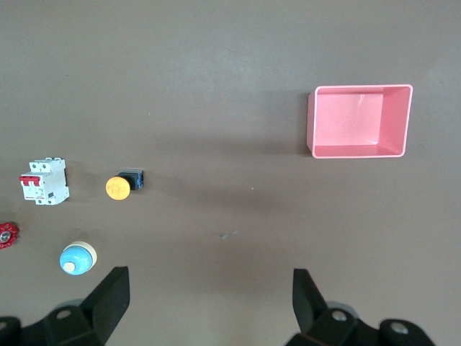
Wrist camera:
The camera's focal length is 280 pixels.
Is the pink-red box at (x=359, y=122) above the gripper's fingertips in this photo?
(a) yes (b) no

(a)

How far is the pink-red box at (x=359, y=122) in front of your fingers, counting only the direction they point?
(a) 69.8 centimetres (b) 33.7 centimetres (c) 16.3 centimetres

(b)

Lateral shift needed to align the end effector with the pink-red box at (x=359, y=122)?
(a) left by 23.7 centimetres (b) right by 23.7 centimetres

(b)

